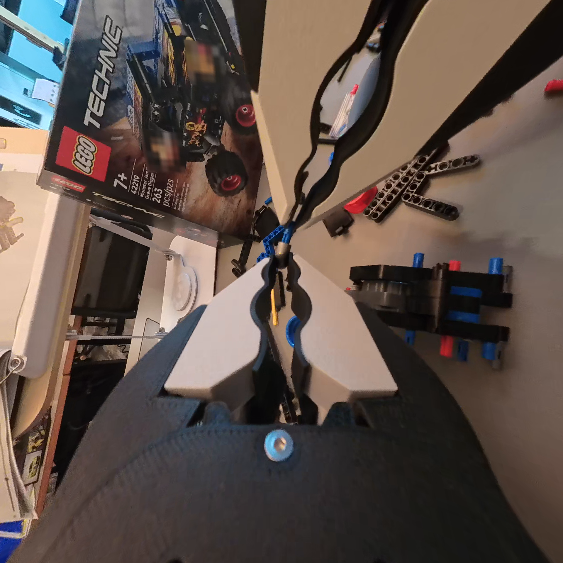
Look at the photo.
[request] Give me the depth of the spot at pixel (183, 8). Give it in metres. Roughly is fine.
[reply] I'd estimate 0.23 metres.
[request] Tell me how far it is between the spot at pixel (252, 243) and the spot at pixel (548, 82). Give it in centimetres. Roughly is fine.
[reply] I'd say 26 centimetres.
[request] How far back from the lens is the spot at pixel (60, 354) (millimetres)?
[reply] About 242 millimetres from the camera.
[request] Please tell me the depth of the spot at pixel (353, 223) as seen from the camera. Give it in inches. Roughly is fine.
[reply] The camera is 8 inches from the spot at pixel (353, 223).
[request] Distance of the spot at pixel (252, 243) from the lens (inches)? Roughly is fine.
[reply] It's about 12 inches away.
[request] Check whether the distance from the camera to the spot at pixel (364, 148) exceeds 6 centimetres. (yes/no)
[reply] Yes
